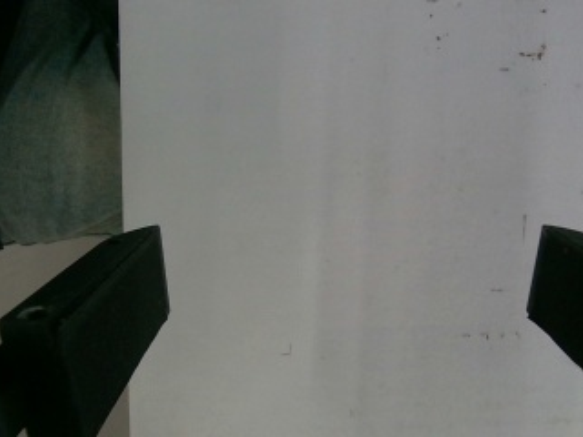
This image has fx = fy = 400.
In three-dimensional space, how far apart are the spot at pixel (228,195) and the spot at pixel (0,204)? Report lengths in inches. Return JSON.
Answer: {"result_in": 9.7}
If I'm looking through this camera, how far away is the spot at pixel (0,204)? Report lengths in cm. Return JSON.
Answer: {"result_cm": 35.6}
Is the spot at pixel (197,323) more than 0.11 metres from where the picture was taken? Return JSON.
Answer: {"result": true}
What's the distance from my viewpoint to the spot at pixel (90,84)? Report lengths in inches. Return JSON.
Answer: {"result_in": 13.9}
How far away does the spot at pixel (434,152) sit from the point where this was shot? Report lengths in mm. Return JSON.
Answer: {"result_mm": 223}
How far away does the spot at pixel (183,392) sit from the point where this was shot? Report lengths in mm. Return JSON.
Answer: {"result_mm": 245}
